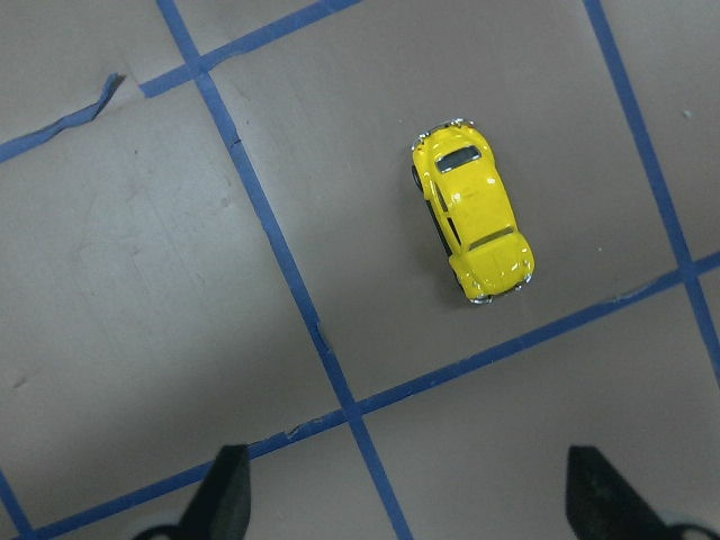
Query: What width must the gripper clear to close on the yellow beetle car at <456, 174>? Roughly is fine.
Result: My estimate is 4 cm.
